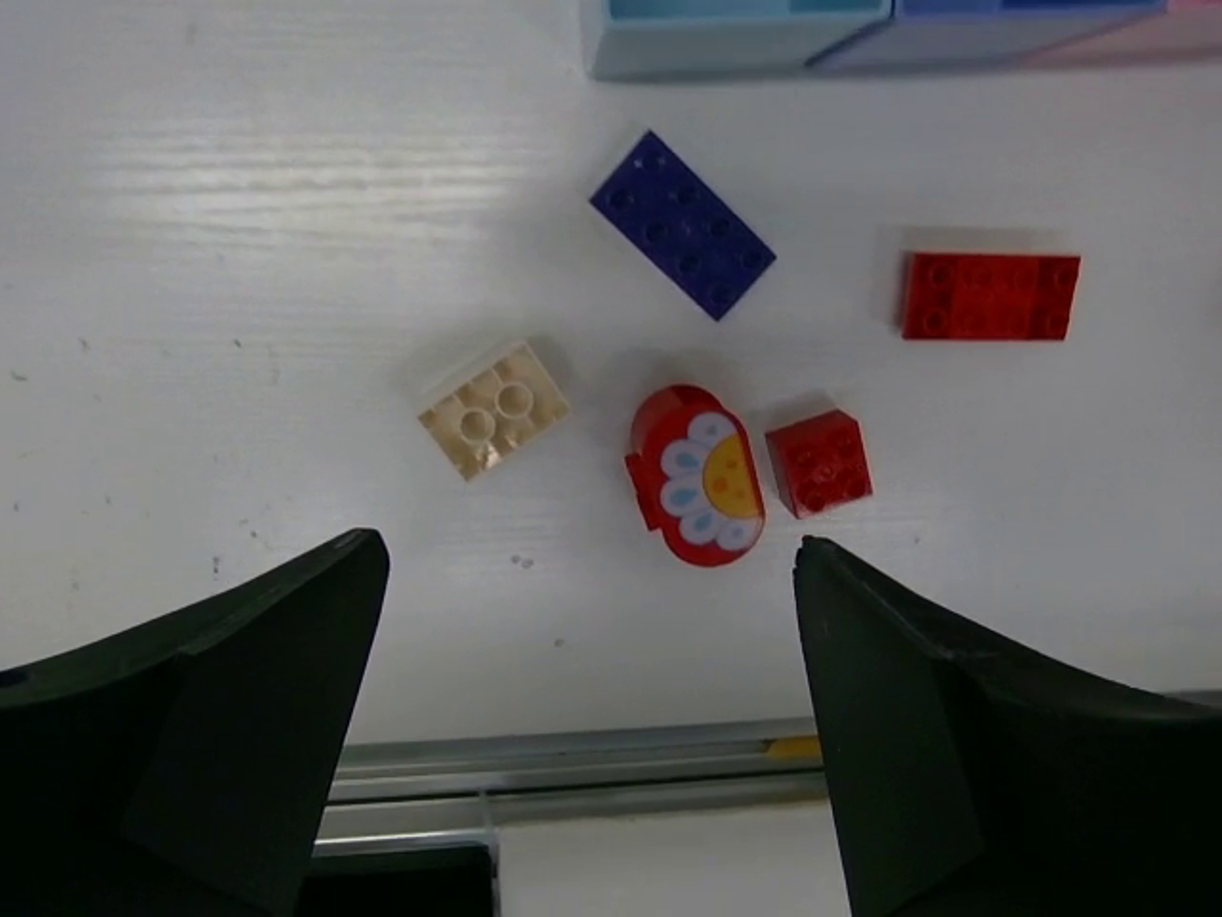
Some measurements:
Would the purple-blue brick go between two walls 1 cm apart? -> No
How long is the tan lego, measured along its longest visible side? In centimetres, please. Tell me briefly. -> 4.5 cm, roughly.
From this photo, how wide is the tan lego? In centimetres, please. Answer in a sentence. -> I'd say 3.0 cm.
